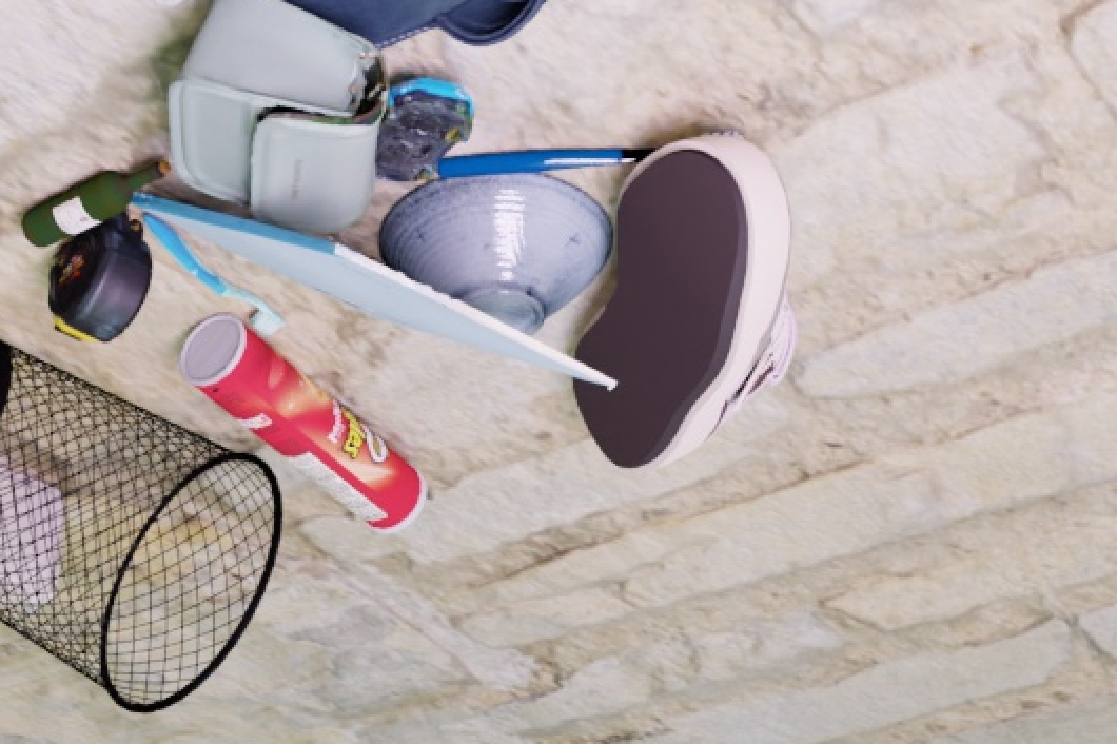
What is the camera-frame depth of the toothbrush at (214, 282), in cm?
116.2
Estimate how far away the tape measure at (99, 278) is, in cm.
112.6
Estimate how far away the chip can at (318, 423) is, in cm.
125.7
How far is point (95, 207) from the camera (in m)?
1.090
